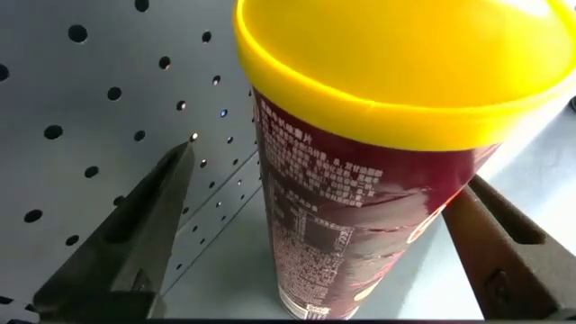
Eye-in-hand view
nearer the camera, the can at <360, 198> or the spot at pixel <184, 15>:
can at <360, 198>
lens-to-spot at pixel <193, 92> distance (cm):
16.0
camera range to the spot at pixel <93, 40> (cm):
11.0
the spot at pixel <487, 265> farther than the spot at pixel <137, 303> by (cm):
2.3
